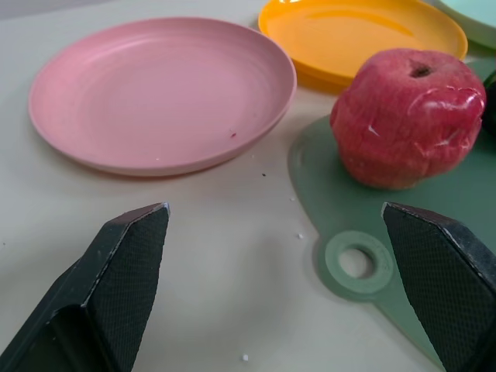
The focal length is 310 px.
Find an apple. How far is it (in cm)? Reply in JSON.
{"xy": [405, 120], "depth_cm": 14.4}
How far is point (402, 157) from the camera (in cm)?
15.3
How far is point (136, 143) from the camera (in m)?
0.212
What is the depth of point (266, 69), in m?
0.261
